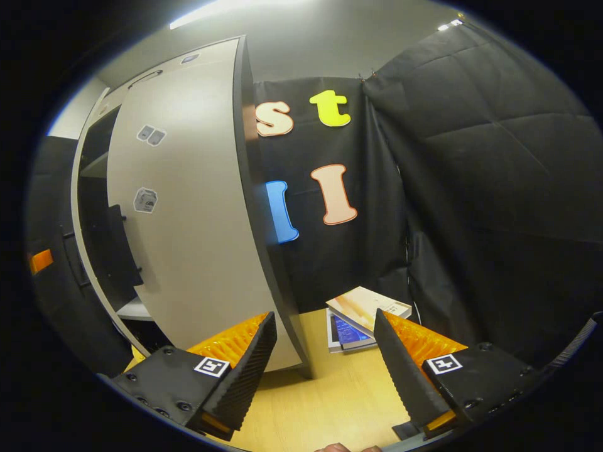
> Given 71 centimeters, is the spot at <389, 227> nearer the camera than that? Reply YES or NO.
NO
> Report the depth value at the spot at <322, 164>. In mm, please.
approx. 851 millimeters
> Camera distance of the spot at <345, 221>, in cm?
approx. 90.0 centimeters
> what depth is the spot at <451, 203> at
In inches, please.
approx. 22.8 inches
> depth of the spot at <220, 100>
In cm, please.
approx. 27.2 centimeters
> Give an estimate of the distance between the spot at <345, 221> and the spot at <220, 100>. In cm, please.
approx. 75.8 centimeters
